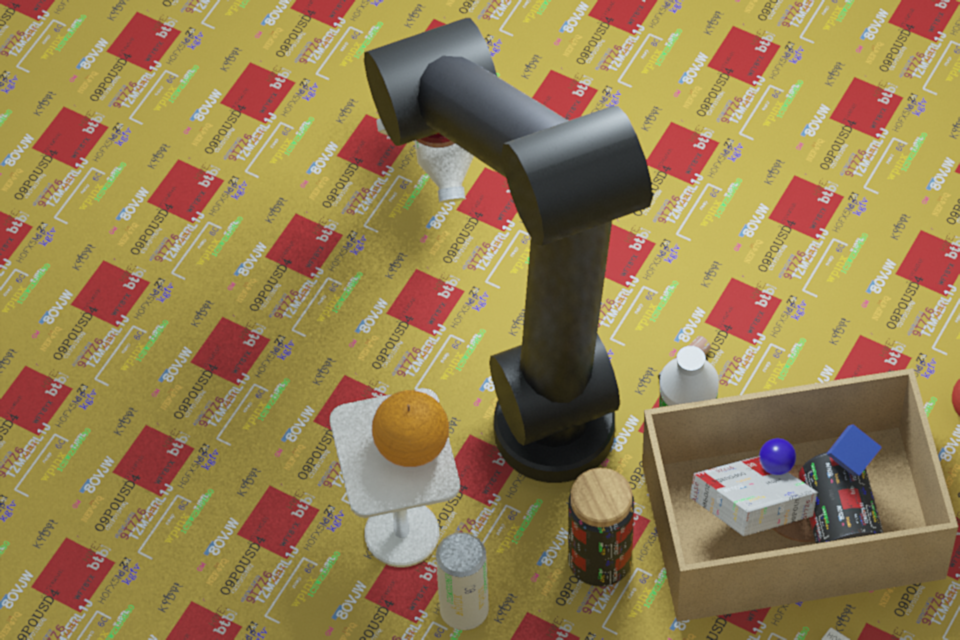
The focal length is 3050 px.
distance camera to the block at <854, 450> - 3.3 m
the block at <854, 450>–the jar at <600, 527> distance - 0.3 m
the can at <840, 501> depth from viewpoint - 3.3 m
